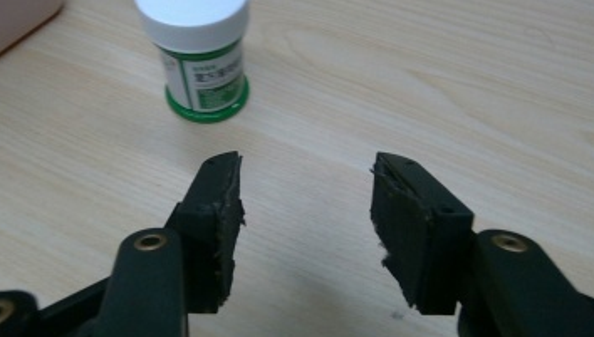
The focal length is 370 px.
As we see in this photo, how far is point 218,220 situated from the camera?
0.071 meters

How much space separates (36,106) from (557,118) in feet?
0.824

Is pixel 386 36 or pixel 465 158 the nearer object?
pixel 465 158

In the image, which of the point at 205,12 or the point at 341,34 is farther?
the point at 341,34

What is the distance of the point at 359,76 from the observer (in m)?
0.190

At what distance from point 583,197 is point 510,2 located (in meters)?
0.139

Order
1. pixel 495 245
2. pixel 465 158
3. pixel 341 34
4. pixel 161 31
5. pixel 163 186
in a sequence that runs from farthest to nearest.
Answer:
pixel 341 34 → pixel 465 158 → pixel 163 186 → pixel 161 31 → pixel 495 245

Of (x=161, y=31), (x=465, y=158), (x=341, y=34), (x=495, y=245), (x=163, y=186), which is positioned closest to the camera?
(x=495, y=245)

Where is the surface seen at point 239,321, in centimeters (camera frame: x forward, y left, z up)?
(12.5, 2.0, -5.2)

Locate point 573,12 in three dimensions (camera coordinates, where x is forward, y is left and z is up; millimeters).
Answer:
(234, -172, 98)

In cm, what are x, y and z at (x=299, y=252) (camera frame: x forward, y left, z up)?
(14.0, -0.1, -3.2)

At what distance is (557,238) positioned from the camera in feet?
0.491

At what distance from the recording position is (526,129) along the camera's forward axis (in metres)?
0.181

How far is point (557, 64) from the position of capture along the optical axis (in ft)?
0.681

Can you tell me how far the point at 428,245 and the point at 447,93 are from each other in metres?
0.138

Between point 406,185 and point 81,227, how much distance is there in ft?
0.395

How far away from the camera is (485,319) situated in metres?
0.066

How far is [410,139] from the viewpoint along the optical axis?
172mm

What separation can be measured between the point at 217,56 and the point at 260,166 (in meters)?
0.049

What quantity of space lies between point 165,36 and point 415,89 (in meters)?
0.125

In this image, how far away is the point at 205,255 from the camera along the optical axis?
72 mm

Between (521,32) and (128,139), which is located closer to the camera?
(128,139)

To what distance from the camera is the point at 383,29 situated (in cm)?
21.1
